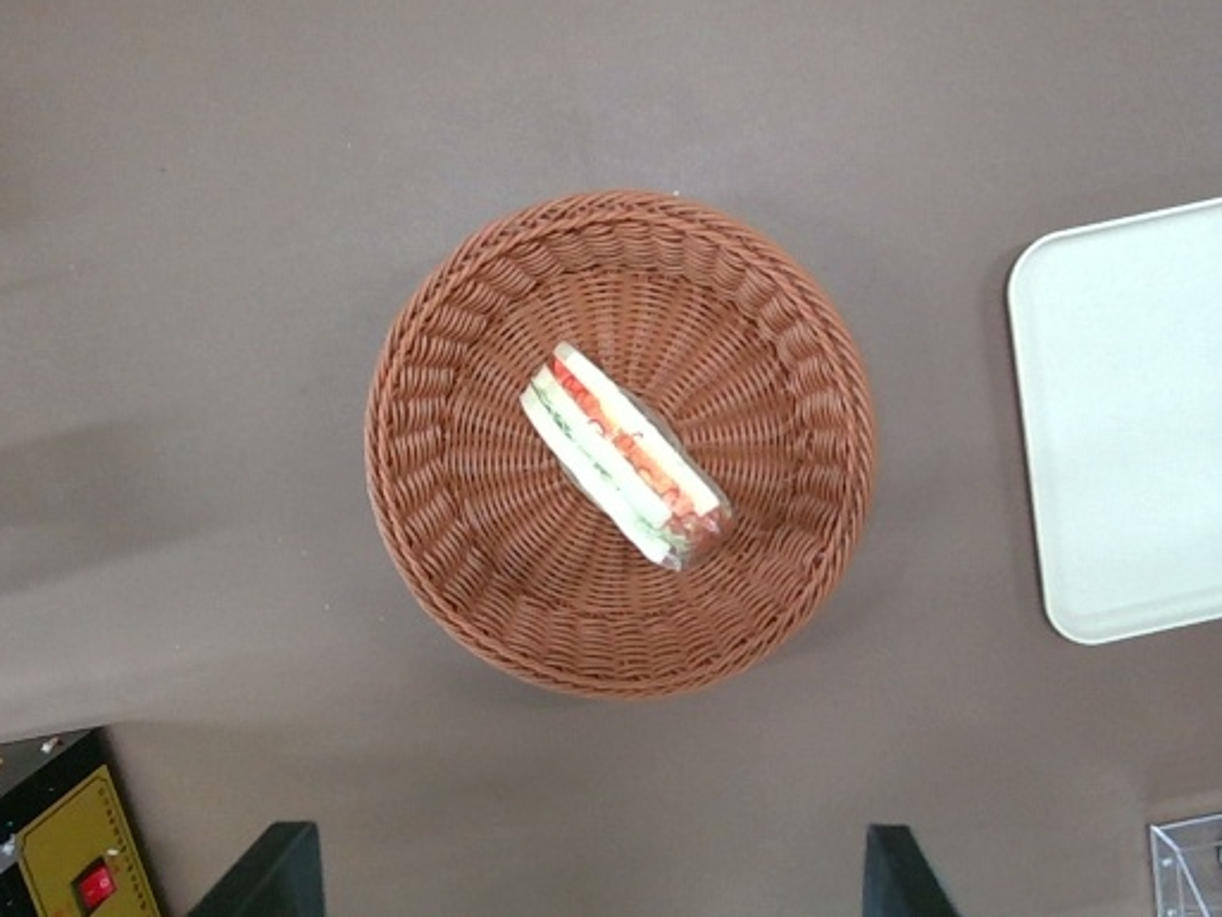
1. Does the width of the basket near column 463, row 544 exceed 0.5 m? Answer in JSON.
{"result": false}
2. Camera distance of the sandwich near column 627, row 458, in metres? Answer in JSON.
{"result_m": 0.494}
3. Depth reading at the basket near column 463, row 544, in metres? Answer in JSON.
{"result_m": 0.580}
